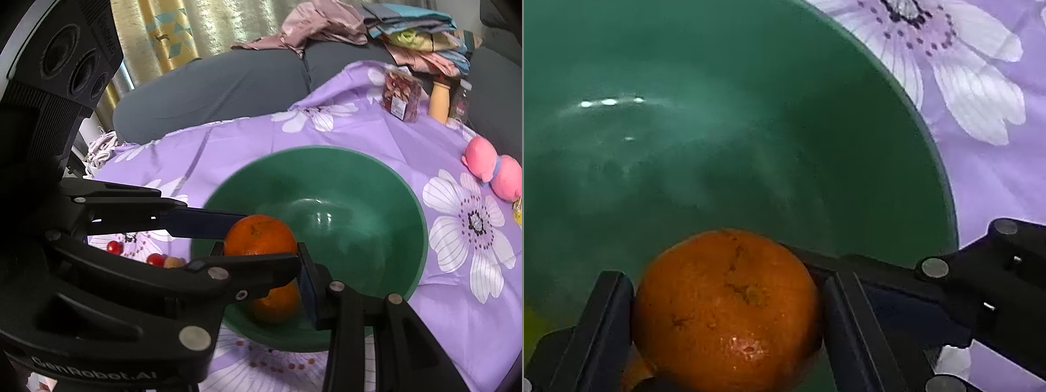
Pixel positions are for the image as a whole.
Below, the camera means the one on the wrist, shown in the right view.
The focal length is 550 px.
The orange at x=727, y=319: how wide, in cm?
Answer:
4.0 centimeters
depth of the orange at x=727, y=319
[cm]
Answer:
10.2 centimeters
